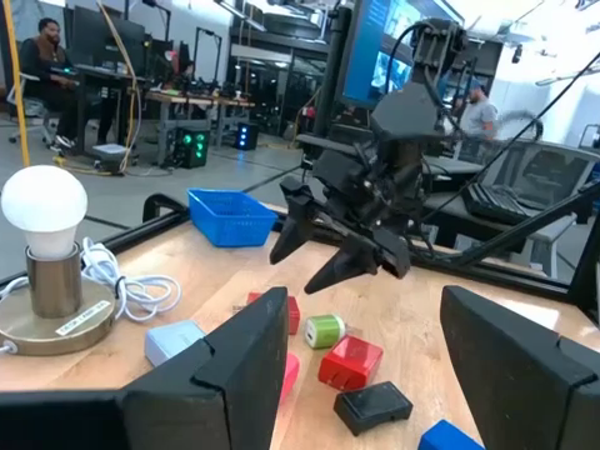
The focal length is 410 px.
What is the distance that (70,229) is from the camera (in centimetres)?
35.4

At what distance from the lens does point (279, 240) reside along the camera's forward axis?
0.468 m

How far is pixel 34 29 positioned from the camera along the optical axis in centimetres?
383.8

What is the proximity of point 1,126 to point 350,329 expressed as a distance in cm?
552.6

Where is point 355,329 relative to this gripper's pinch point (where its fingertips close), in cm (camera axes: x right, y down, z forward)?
(5.1, 10.7, 38.2)

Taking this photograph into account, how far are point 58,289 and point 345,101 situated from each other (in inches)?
37.34

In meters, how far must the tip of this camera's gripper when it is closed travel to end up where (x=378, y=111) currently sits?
0.329

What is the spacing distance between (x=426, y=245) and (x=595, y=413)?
77.0 centimetres

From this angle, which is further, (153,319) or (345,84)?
(345,84)

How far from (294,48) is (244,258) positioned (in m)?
4.987

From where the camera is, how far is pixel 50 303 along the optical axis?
37.3cm

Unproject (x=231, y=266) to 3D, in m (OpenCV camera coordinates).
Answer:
(-0.099, 0.062, 0.603)

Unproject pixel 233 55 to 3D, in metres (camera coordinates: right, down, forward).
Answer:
(-0.829, -2.121, 5.137)

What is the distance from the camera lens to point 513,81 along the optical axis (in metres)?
4.428

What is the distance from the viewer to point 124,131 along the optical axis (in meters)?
3.982

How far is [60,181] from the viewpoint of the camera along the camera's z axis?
1.130 feet

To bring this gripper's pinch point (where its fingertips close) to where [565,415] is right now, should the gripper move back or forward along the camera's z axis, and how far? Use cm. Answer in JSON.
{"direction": "back", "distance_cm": 5.2}

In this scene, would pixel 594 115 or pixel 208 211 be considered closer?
pixel 208 211

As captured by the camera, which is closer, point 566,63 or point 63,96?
point 63,96

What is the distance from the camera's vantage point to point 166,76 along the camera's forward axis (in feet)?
13.117

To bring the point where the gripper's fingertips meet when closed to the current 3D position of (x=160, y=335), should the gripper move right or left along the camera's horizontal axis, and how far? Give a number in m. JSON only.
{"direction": "left", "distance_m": 0.141}

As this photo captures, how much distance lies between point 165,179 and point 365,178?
369.7cm

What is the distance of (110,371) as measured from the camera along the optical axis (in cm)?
35.4

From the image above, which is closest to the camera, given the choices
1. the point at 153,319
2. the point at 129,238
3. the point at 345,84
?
the point at 153,319

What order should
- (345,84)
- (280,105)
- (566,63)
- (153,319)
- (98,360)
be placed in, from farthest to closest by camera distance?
1. (280,105)
2. (566,63)
3. (345,84)
4. (153,319)
5. (98,360)

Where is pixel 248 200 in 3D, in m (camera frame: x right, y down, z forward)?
(-0.095, -0.045, 0.761)

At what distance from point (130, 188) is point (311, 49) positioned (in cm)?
290.8
